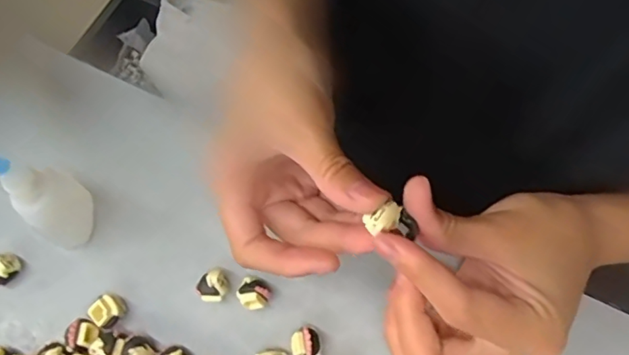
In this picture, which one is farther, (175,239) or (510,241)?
(175,239)

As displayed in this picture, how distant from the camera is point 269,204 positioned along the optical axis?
0.256 meters

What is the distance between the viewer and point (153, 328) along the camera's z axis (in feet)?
0.911

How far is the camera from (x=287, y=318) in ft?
0.917

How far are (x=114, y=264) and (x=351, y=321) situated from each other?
0.134 metres

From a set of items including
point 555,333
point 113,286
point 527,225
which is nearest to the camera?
point 555,333

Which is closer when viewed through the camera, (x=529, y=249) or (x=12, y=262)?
(x=529, y=249)

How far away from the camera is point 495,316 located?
0.676ft

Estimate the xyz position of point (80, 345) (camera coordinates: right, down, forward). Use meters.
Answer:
(-0.118, 0.084, 0.265)

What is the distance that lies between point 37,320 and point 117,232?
0.199 ft

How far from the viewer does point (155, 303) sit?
28.4 centimetres

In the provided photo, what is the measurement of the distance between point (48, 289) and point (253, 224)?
13.3 centimetres

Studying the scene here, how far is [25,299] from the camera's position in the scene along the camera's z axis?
0.286 metres

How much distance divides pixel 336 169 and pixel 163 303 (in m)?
0.129

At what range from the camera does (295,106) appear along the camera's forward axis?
0.757ft

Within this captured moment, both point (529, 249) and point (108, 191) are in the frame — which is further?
point (108, 191)

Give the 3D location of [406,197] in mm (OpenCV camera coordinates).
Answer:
(38, 8, 218)

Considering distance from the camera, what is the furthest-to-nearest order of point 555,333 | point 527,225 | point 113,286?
point 113,286
point 527,225
point 555,333

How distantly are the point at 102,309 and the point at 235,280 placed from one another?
69mm

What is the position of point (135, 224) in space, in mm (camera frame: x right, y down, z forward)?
(-103, 27, 302)

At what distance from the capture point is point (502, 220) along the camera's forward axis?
0.779ft

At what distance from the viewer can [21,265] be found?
292 millimetres
